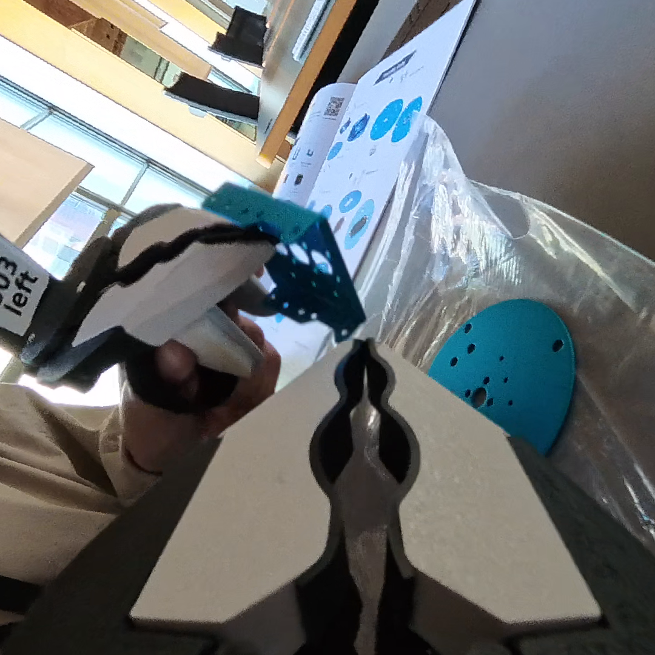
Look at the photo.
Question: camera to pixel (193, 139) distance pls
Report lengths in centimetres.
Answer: Approx. 485.2 cm

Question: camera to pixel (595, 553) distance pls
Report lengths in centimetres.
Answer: Approx. 6.5 cm

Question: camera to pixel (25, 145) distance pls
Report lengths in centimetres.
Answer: Approx. 344.1 cm

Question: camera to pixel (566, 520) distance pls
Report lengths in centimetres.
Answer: Approx. 7.1 cm

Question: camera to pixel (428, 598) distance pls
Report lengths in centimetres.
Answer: Approx. 6.3 cm

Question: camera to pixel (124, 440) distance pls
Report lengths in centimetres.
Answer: Approx. 30.0 cm

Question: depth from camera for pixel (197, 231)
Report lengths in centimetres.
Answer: Approx. 18.5 cm

